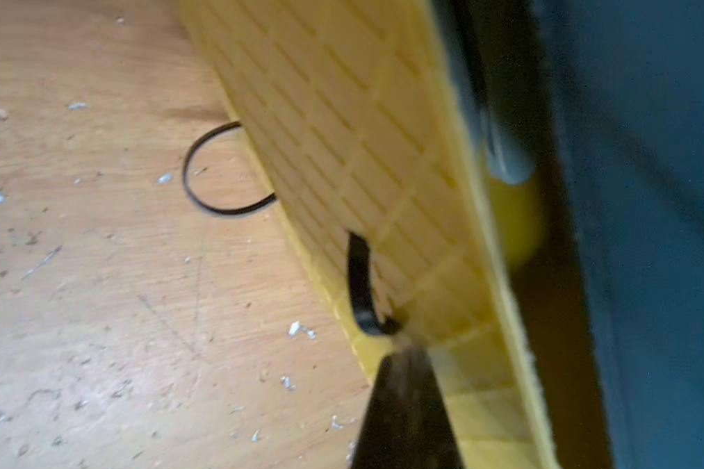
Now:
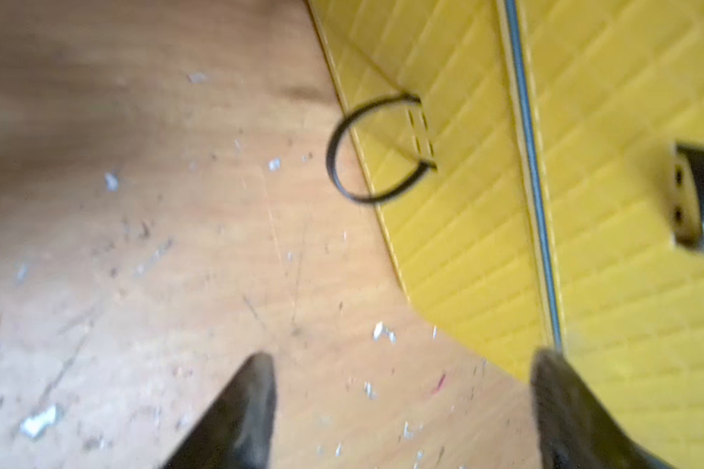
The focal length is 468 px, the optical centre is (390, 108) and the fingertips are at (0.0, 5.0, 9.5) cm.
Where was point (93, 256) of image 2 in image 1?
out of view
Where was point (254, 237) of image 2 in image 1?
[148, 243]
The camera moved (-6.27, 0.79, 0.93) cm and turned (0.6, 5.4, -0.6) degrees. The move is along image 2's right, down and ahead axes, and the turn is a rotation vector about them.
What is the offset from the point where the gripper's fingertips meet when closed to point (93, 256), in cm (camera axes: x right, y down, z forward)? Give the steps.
Match in image 1: out of view, so can't triangulate
Estimated depth ≈ 12.3 cm
Right of the camera ≈ -7.8 cm
Down from the camera ≈ 3.7 cm
From the fingertips = (right, down, depth) - fingertips = (-7.8, 3.7, 12.3) - (0.0, 5.0, 9.5) = (-7.8, -1.3, 2.8) cm
Between the fingers? no
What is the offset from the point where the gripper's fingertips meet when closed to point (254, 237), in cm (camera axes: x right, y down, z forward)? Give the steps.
Match in image 1: (148, 243)
Lens distortion: small
Corrected for the turn = (148, 243) rotated by (-0.6, -5.4, 0.6) degrees = (87, 253)
Disparity in x = 87 - 254 = -167 px
Pixels from centre = 87 - 390 = -303 px
Depth = (focal length · move right - pixels from centre · move ahead) / disparity = (468 · (-6.27) - (-303) · 0.93) / (-167) = (-2934.36 - (-281.79)) / (-167) = -2652.57 / (-167) = 15.9 cm
Right of the camera ≈ -4.6 cm
Down from the camera ≈ 4.1 cm
From the fingertips = (right, down, depth) - fingertips = (-4.6, 4.1, 15.9) - (0.0, 5.0, 9.5) = (-4.6, -0.9, 6.4) cm
Between the fingers? no
